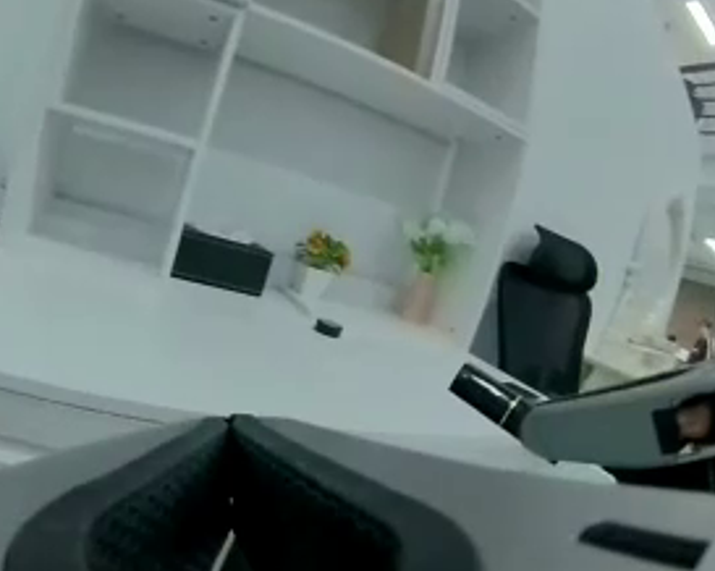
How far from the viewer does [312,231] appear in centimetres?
90.5

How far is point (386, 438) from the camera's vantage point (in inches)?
16.18

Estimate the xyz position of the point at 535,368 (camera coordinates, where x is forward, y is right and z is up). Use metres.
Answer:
(1.285, 0.566, -0.261)

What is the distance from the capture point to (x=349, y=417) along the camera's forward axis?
0.409m

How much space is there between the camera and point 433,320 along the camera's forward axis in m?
1.081

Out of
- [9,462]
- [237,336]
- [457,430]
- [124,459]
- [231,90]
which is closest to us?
[124,459]

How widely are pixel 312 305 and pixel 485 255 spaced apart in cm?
43.1

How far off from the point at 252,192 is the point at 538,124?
98.3cm

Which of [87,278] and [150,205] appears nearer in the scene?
[87,278]

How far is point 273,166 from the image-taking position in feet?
2.921

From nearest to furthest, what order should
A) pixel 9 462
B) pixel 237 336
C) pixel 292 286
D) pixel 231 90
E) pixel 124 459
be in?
pixel 124 459, pixel 9 462, pixel 237 336, pixel 231 90, pixel 292 286

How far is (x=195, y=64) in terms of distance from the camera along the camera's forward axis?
28.40 inches

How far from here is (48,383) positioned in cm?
24.1

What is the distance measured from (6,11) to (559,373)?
1.864m

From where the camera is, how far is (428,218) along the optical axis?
967mm

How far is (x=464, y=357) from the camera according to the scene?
0.909 meters

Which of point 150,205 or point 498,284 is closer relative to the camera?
point 150,205

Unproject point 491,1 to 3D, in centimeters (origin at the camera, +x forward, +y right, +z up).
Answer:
(85.3, 37.0, 66.8)

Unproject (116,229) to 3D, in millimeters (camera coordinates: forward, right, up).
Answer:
(736, -514, 116)

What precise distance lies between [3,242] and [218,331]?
15.40 inches

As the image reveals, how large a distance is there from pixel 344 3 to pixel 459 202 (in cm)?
59.1

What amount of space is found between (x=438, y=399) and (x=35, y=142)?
0.723m

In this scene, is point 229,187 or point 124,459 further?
point 229,187
